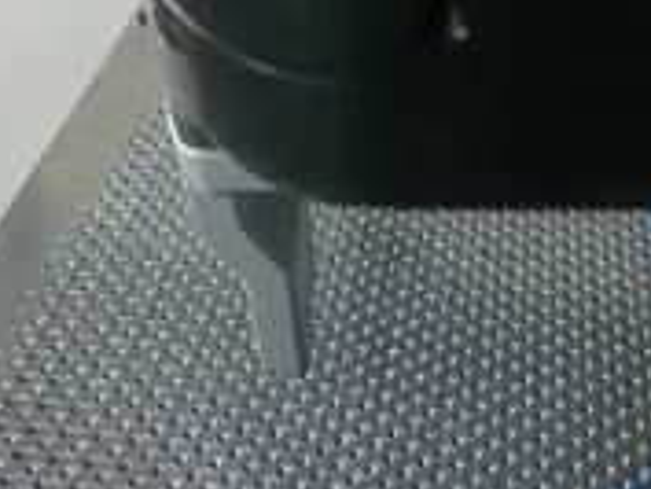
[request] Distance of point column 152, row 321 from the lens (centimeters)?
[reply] 75
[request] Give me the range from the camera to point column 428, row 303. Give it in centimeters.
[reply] 77
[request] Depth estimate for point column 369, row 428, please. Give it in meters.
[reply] 0.68
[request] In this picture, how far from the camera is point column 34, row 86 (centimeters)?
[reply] 177
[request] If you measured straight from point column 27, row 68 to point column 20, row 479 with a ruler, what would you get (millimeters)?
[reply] 1213
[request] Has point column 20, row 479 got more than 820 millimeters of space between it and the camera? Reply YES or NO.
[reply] NO.
